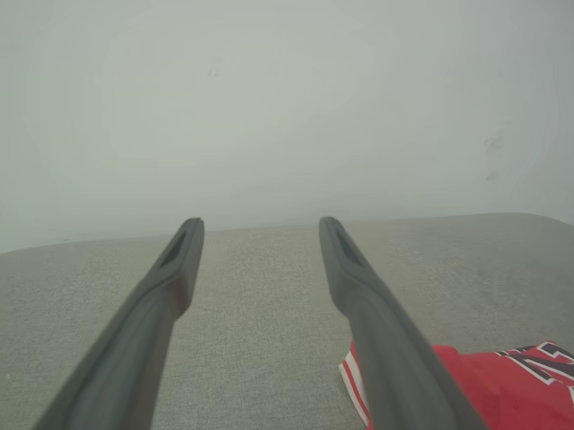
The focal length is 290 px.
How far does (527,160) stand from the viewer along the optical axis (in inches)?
33.22

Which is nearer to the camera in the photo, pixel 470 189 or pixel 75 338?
pixel 75 338

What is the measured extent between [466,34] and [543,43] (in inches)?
9.18

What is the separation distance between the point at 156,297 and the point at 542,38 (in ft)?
3.331

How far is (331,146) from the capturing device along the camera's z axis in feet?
2.258

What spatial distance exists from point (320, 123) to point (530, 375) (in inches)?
21.88

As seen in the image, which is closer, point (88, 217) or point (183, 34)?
point (183, 34)

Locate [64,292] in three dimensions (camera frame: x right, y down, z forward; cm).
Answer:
(-26.8, 9.4, 33.9)

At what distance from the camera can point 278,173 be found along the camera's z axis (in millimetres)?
686

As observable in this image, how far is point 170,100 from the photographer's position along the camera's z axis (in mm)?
572

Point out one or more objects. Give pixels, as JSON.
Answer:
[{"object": "garment", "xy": [489, 381]}]

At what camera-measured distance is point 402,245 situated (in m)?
0.469

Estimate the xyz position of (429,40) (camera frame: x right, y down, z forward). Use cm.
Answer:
(31.6, -38.7, 64.0)

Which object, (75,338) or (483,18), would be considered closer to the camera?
(75,338)

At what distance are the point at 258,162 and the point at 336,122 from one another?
198 millimetres

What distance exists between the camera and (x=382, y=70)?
25.35 inches

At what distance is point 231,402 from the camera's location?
233mm

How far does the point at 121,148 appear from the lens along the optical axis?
59.1 cm
